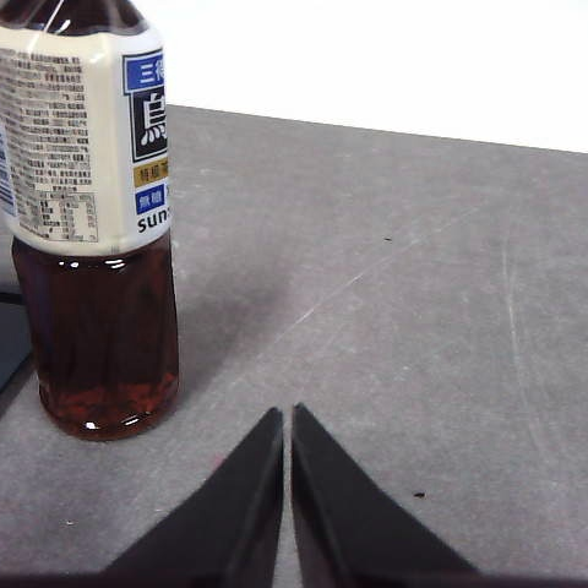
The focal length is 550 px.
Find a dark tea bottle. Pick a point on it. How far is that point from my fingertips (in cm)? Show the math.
Where the fingertips would meet: at (288, 424), depth ≈ 12.3 cm
Dark tea bottle: at (71, 80), depth ≈ 16.5 cm
Ahead = object depth - fingertip depth = 16.5 - 12.3 = 4.2 cm
Right of the fingertips ≈ -6.4 cm
Down from the fingertips ≈ -9.3 cm
Straight-line distance = sqrt(ahead^2 + right^2 + down^2) = sqrt(4.2^2 + (-6.4)^2 + (-9.3)^2) = 12.0 cm
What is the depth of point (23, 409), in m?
0.260
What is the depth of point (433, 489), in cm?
24.7
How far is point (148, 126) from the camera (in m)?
0.186
